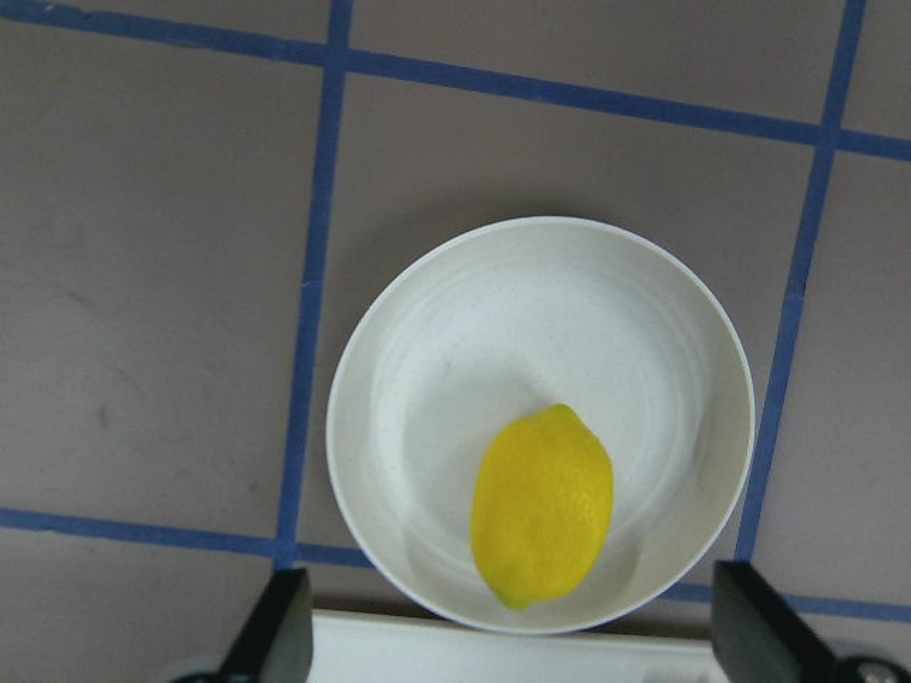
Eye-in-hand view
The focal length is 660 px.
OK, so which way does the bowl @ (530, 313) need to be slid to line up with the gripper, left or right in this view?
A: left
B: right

A: left

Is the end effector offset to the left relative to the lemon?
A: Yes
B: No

A: Yes

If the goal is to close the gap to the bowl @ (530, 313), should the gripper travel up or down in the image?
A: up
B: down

A: up

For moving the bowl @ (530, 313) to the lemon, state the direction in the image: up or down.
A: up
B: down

B: down

